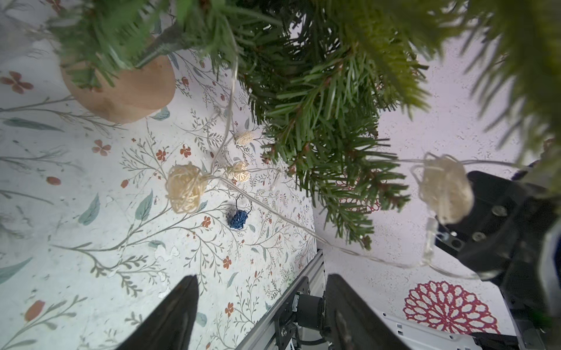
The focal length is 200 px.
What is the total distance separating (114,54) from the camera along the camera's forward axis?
8.6cm

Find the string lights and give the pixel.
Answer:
[183,191]

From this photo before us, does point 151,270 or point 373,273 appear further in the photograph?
point 373,273

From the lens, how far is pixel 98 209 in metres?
0.174

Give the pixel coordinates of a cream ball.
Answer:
[446,194]

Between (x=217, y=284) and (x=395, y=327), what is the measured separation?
0.857ft

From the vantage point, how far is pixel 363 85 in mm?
106

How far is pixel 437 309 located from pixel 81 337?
32.82 inches

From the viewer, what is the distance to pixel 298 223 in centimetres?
56.0

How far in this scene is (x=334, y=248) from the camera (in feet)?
2.456

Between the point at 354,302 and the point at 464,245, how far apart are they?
156 millimetres

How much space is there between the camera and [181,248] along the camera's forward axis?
239 mm

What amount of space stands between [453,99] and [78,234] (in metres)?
0.895

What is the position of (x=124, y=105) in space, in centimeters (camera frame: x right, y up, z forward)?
(-12.2, 5.5, 16.8)

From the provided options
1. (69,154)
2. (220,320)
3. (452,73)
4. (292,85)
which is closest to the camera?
(292,85)

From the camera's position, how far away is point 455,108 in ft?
1.975

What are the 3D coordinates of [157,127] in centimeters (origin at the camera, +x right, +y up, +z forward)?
(-12.8, 5.0, 23.1)

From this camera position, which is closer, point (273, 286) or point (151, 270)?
point (151, 270)

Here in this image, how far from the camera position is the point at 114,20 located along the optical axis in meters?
0.079
